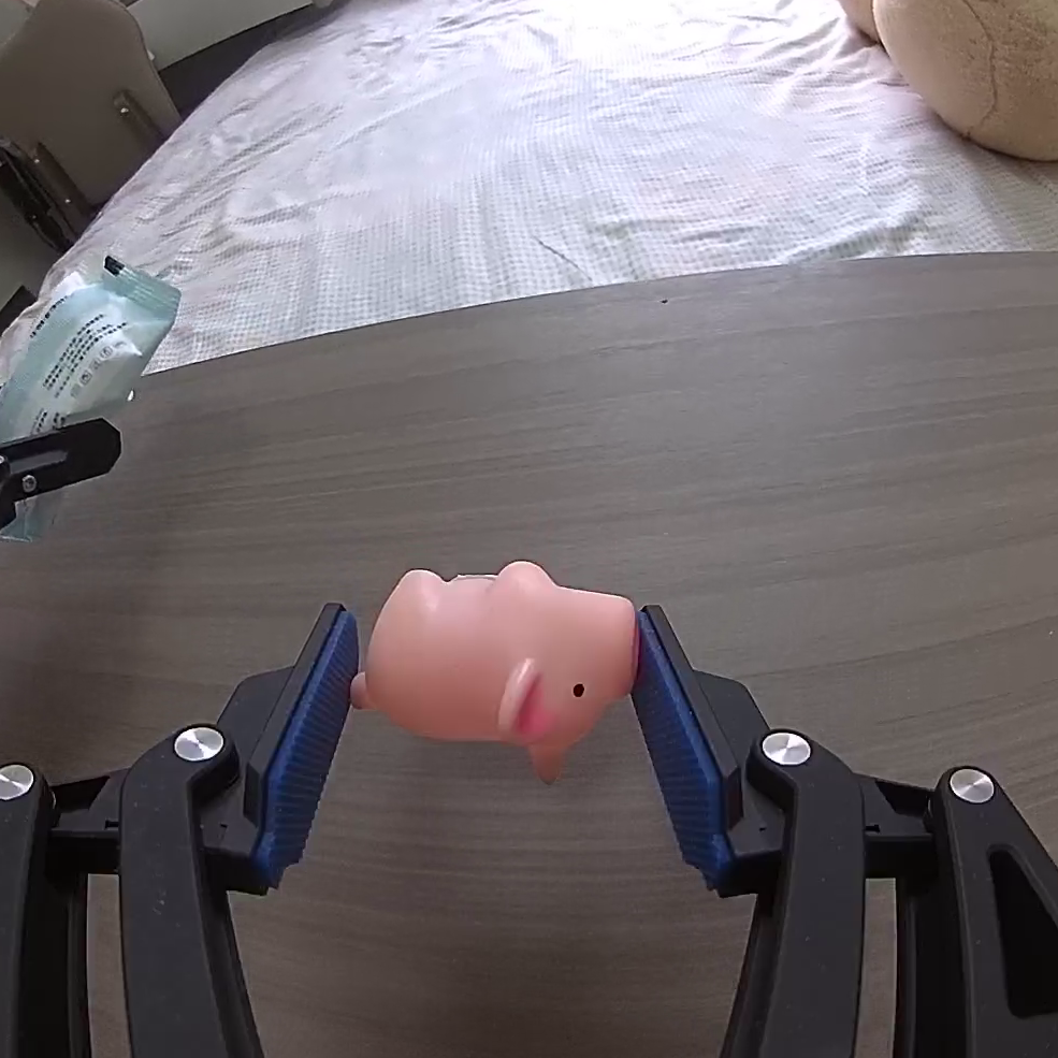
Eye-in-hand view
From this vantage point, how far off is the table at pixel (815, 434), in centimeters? About 18 cm.
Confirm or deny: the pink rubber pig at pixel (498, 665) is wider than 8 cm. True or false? False.
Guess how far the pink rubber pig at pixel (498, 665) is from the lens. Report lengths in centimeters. About 10 cm.
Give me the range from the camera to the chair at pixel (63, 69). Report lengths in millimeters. About 878 mm.
